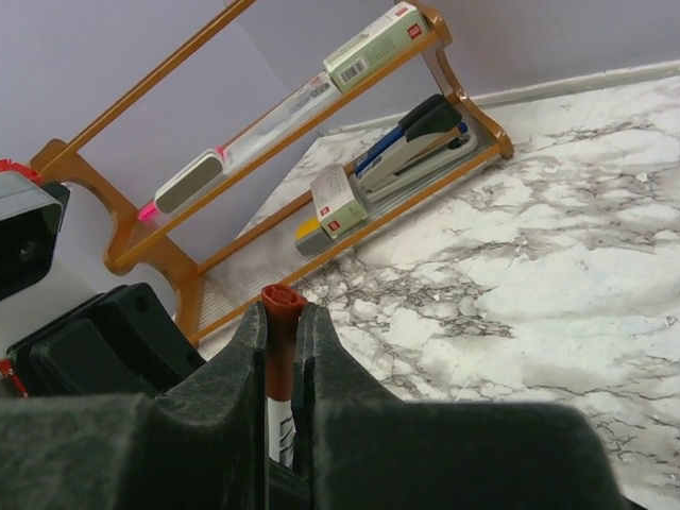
In terms of distance to the camera, which is greater: the spot at 29,49 or the spot at 445,278? Answer: spot at 29,49
Guess how far the spot at 580,209 is from the lens. Answer in millimetres. Number only. Answer: 428
Of the spot at 618,33 and the spot at 611,241, which lies nearer to the camera? Answer: spot at 611,241
Seen from the camera, which is farther off, the spot at 543,63 or the spot at 408,384? Answer: spot at 543,63
What's the straight distance from the spot at 618,33 over to the spot at 543,63? Answer in millimetres. Number only. Answer: 87
Measure the spot at 408,384 to the spot at 580,209, straight line. Answer in millimetres. Number only. Answer: 221
What's the as-the-crow-flies distance from the spot at 611,241 to the spot at 29,49? Answer in millimetres. Number only. Answer: 750
